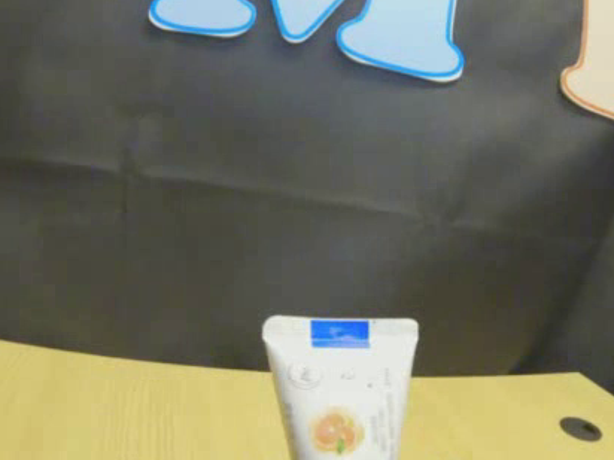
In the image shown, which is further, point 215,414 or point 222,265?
point 222,265

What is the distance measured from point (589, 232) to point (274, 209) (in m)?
0.460

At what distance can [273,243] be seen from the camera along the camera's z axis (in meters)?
0.573

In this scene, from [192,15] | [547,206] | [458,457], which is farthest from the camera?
[547,206]

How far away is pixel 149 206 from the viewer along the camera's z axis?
0.543 m

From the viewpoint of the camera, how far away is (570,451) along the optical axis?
15.61 inches

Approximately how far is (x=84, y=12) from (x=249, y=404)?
0.540 metres

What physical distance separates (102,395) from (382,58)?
0.521 meters

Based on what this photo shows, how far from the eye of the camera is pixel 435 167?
58.2 centimetres

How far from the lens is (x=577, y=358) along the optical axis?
67.4cm

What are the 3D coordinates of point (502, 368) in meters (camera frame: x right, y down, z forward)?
(0.298, 0.240, 0.657)

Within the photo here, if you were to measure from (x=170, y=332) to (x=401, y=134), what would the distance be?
402 millimetres

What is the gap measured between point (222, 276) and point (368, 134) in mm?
262

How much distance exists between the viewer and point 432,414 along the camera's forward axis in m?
0.458

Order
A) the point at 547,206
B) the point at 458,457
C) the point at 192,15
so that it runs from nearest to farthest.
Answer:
the point at 458,457 → the point at 192,15 → the point at 547,206

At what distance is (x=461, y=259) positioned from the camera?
0.607 meters

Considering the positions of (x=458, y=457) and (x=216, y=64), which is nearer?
(x=458, y=457)

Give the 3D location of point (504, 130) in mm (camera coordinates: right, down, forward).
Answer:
(252, -151, 570)

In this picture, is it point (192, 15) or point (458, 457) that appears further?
point (192, 15)

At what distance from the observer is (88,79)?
1.647 feet

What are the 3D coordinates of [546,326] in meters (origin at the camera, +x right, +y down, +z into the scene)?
(0.364, 0.165, 0.650)

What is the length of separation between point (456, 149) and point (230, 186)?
0.937ft

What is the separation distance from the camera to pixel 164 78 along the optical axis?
517 millimetres
